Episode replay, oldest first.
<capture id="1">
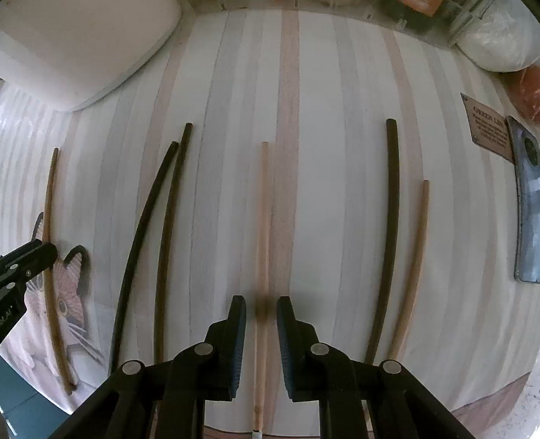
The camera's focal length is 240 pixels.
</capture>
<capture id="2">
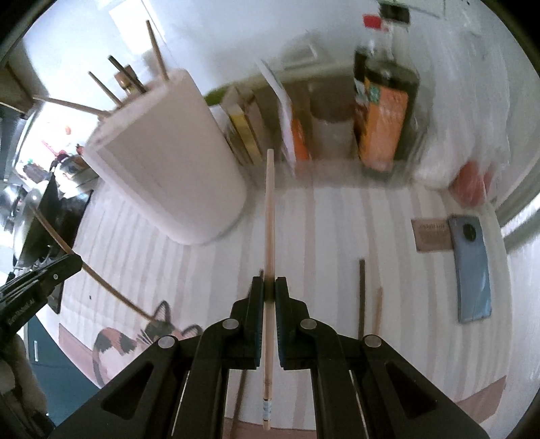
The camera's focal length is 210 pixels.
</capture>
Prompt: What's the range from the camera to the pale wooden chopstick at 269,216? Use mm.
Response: 133

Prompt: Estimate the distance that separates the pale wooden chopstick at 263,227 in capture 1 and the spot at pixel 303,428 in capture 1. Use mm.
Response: 144

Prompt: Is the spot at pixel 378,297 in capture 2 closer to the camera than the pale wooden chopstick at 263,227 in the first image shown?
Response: no

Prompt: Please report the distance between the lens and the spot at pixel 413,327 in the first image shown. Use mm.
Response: 119

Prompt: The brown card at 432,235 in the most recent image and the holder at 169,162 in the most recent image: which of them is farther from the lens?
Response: brown card

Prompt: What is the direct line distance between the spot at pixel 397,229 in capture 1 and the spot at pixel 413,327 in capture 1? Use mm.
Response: 64

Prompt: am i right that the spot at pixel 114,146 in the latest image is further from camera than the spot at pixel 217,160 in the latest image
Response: no

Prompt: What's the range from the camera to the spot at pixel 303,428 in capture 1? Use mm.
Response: 116

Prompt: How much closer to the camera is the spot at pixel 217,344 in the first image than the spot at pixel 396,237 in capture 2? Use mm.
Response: 141

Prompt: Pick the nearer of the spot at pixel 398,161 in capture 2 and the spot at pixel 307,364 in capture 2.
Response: spot at pixel 307,364 in capture 2

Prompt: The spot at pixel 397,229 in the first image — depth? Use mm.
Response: 122

